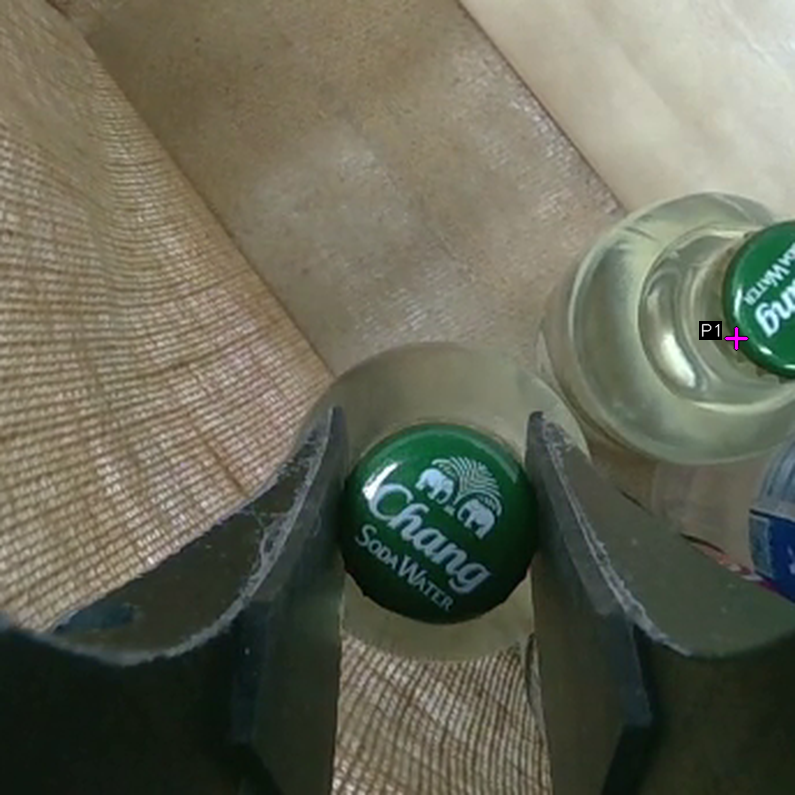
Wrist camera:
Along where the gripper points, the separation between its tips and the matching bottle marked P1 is 0.013 metres.
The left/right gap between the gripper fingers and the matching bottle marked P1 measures 0.049 metres right.
